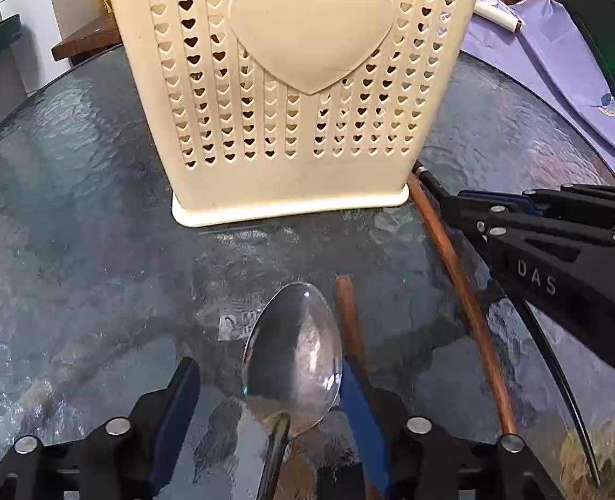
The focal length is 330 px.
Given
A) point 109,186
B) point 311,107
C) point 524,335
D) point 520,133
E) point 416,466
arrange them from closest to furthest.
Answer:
point 416,466 → point 311,107 → point 524,335 → point 109,186 → point 520,133

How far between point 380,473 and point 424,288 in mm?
108

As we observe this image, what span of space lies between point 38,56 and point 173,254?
834 mm

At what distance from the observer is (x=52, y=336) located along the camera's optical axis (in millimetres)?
121

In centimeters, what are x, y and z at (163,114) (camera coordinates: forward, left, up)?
(11.0, 5.3, 5.3)

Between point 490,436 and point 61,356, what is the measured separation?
19.9 centimetres

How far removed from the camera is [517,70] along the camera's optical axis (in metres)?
0.510

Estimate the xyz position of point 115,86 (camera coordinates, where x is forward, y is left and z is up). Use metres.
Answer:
(0.278, 0.197, 0.181)

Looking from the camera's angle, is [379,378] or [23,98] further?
[23,98]

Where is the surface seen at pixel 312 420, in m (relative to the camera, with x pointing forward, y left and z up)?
(0.110, -0.003, -0.062)

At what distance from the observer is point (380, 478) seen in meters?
0.060

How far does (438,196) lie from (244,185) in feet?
0.373

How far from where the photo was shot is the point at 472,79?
360 millimetres

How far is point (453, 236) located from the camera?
178mm

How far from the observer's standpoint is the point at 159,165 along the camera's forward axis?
7.73 inches

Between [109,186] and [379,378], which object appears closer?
[379,378]

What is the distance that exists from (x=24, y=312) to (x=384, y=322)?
0.606 ft

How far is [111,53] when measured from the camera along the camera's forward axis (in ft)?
1.183

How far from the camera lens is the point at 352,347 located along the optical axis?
0.439ft

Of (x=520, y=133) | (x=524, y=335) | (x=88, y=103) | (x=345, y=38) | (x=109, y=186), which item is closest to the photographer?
(x=345, y=38)

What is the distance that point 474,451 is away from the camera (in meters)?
0.062

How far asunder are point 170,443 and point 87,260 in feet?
0.407

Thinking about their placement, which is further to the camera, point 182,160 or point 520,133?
point 520,133
